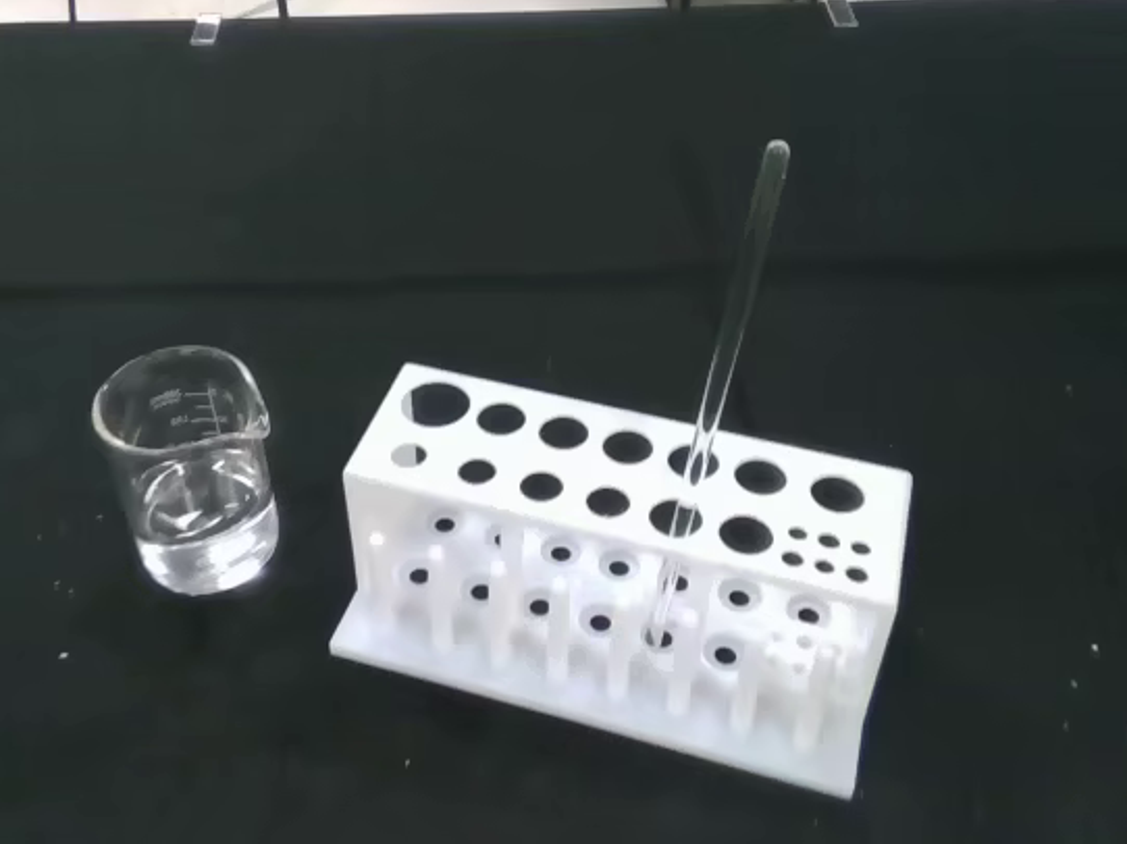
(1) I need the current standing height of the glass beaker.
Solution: Approx. 3.8 inches.
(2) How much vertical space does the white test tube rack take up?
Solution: Approx. 3.6 inches.
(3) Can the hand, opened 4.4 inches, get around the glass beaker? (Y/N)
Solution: Y.
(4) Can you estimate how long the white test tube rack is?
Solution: Approx. 8.9 inches.
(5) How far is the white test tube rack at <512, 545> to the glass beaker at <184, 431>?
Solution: Approx. 6.9 inches.
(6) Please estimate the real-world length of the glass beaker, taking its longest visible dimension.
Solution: Approx. 4.5 inches.
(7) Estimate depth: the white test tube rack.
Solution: Approx. 20.7 inches.
